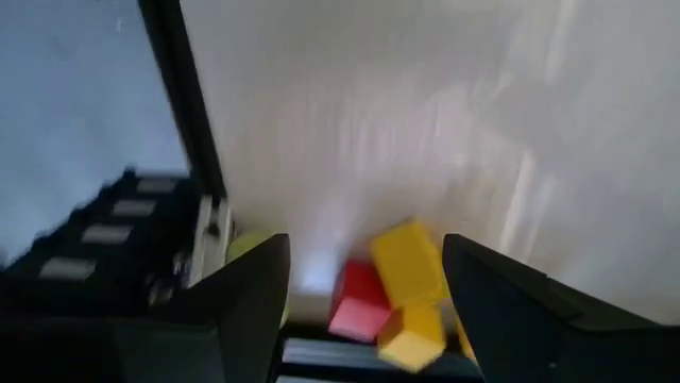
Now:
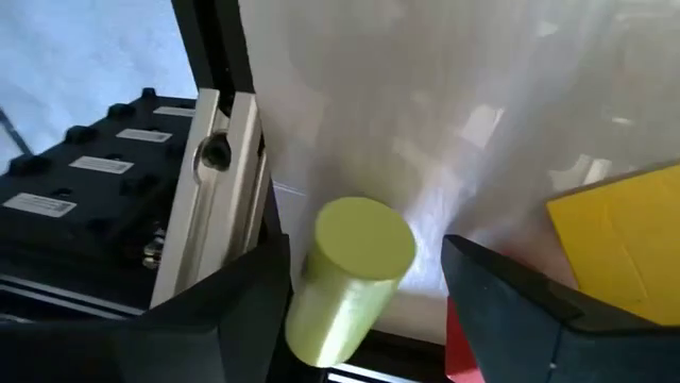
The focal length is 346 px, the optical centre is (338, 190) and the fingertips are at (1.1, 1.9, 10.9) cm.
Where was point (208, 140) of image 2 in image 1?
[209, 225]
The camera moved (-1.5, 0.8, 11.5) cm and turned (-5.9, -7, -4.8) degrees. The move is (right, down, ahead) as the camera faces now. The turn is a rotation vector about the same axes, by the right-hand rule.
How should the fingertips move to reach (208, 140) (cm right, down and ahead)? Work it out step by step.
Same point in image 1: (209, 225)
Lens distortion: small
With the camera's turn undone = (209, 225) rotated by (5.9, 7, 4.8) degrees = (255, 180)
Parallax in x = 255 - 208 = 47 px
Pixels from centre = 255 - 338 = -83 px
Depth = (focal length * move right - pixels from centre * move ahead) / parallax = (346 * (-1.5) - (-83) * 11.5) / 47 = (-519 - (-954.5)) / 47 = 435.5 / 47 = 9.3 cm
Right of the camera = (x - centre x) * depth / focal length = (208 - 338) * 9.3 / 346 = -3.5 cm
Down from the camera = (y - centre y) * depth / focal length = (140 - 190) * 9.3 / 346 = -1.3 cm
Offset = (right, down, depth) - fingertips = (-3.5, -1.3, 9.3) - (1.1, 1.9, 10.9) = (-4.6, -3.2, -1.6) cm
Would the fingertips close on that exact spot? no
